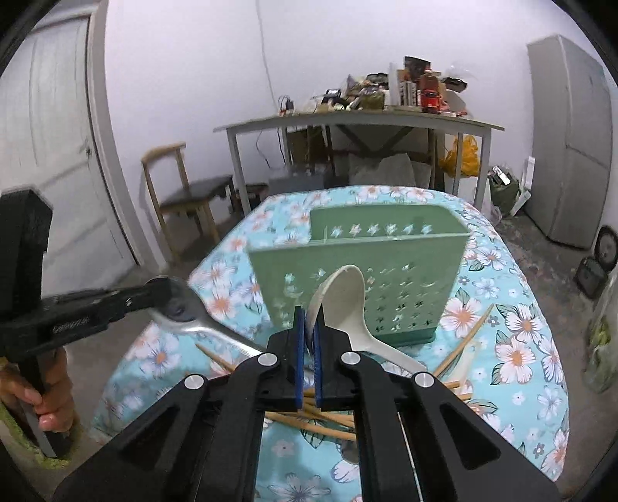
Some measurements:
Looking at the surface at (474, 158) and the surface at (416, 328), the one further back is the surface at (474, 158).
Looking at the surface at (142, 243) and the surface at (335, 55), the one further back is the surface at (335, 55).
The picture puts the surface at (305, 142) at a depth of 1.58 meters.
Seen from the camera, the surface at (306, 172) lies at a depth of 1.19 meters.
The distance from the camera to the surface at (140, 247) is 1.30 meters.
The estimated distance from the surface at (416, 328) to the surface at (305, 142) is 1.62 meters.
